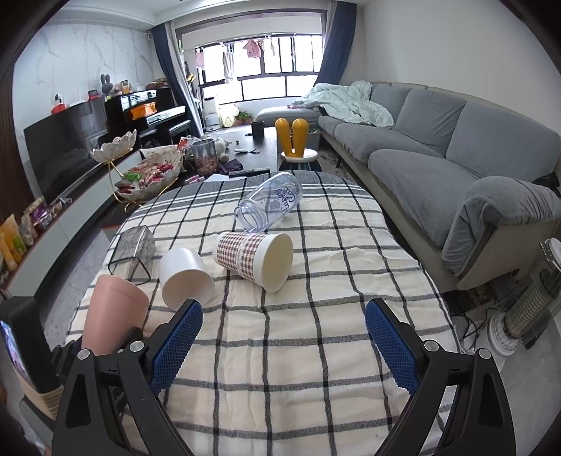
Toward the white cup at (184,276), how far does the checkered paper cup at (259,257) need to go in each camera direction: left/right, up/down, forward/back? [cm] left: 8.5, down: 2.1 and back: 1.3
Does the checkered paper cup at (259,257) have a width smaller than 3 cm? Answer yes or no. No.
